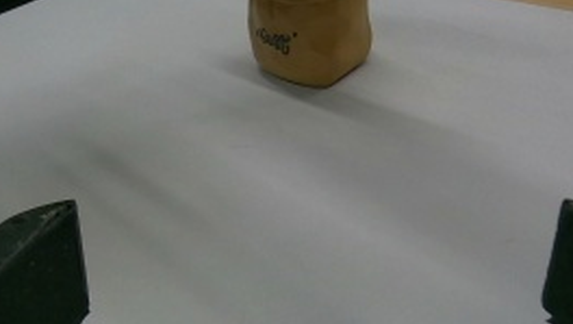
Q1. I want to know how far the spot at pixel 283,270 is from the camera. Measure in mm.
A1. About 204mm.

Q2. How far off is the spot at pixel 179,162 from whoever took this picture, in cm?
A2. About 27.7cm.

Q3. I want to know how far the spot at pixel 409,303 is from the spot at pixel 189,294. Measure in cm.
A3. About 9.2cm.

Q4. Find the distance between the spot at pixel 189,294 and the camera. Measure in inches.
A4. About 7.9in.

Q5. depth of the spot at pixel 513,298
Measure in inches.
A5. About 7.1in.

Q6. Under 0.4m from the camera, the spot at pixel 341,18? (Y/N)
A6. Y.

